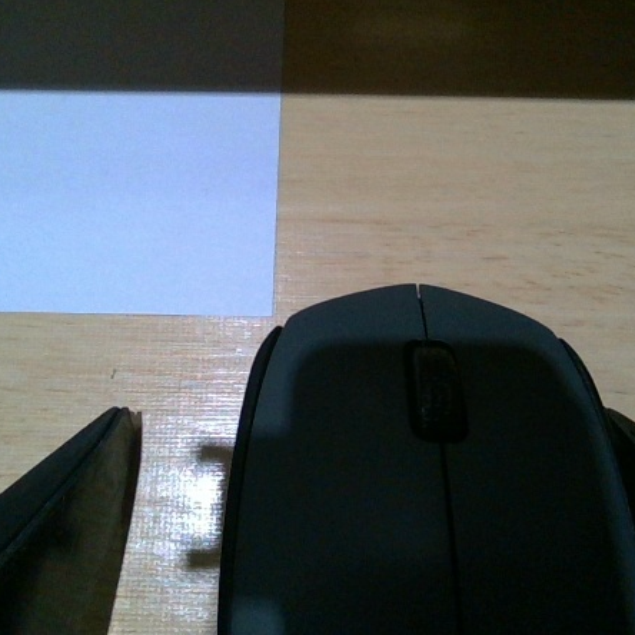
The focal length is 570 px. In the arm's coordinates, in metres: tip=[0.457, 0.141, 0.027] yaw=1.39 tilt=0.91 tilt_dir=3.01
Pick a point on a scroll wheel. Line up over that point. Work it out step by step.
Scroll wheel: pixel (435, 392)
Where the gripper would land: (347, 426)
Error right in the image ≈ 0.014 m
Error up in the image ≈ 0.003 m
Image right, in the arm's axes = (cos(yaw), sin(yaw)) = (cos(1.39), sin(1.39)) = (0.180, 0.984)
Image up, in the arm's axes = (-sin(yaw), cos(yaw)) = (-0.984, 0.180)
Move = error right · image right + error up · image up = 0.014 · (0.180, 0.984) + 0.003 · (-0.984, 0.180) = (0.000, 0.014) m
New position = tip + move = (0.457, 0.141) + (0.000, 0.014) = (0.457, 0.155) m
Length of the move = √(0.000² + 0.014²) = 0.014 m
Lined up before the move (within 0.02 m)? 0.014 < 0.02, so yes
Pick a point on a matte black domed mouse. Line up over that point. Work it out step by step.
Matte black domed mouse: pixel (429, 506)
Where the gripper would land: (347, 426)
Error right in the image ≈ 0.011 m
Error up in the image ≈ -0.014 m
Image right, in the arm's axes = (cos(yaw), sin(yaw)) = (cos(1.39), sin(1.39)) = (0.180, 0.984)
Image up, in the arm's axes = (-sin(yaw), cos(yaw)) = (-0.984, 0.180)
Move = error right · image right + error up · image up = 0.011 · (0.180, 0.984) + (-0.014) · (-0.984, 0.180) = (0.016, 0.008) m
New position = tip + move = (0.457, 0.141) + (0.016, 0.008) = (0.473, 0.149) m
Length of the move = √(0.016² + 0.008²) = 0.018 m
Lined up before the move (within 0.02 m)? 0.018 < 0.02, so yes
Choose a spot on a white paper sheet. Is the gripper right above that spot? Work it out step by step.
White paper sheet: pixel (59, 200)
Where the gripper would land: (347, 426)
Error right in the image ≈ -0.062 m
Error up in the image ≈ 0.049 m
Image right, in the arm's axes = (cos(yaw), sin(yaw)) = (cos(1.39), sin(1.39)) = (0.180, 0.984)
Image up, in the arm's axes = (-sin(yaw), cos(yaw)) = (-0.984, 0.180)
Move = error right · image right + error up · image up = -0.062 · (0.180, 0.984) + 0.049 · (-0.984, 0.180) = (-0.059, -0.052) m
New position = tip + move = (0.457, 0.141) + (-0.059, -0.052) = (0.398, 0.089) m
Length of the move = √((-0.059)² + (-0.052)²) = 0.079 m
Lined up (within 0.02 m)? 0.079 ≥ 0.02, so no
